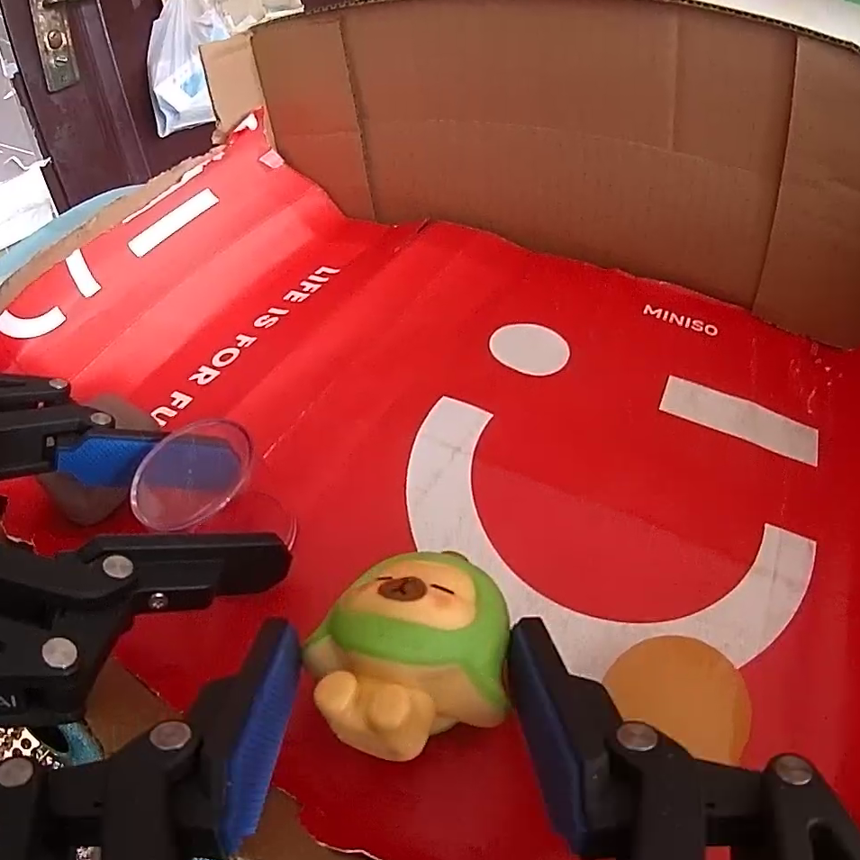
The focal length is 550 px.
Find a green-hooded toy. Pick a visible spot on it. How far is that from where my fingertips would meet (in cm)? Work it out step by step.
Where the fingertips would meet: pixel (405, 643), depth ≈ 12.9 cm
Green-hooded toy: pixel (407, 656), depth ≈ 10.1 cm
Ahead = object depth − fingertip depth = 10.1 − 12.9 = -2.8 cm
Right of the fingertips ≈ 0.0 cm
Down from the fingertips ≈ -0.6 cm
Total distance = √(ahead² + right² + down²) = √((-2.8)² + 0.0² + (-0.6)²) = 2.9 cm
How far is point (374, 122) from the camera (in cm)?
24.5
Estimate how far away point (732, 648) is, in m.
0.125
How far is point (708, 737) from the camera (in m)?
0.096
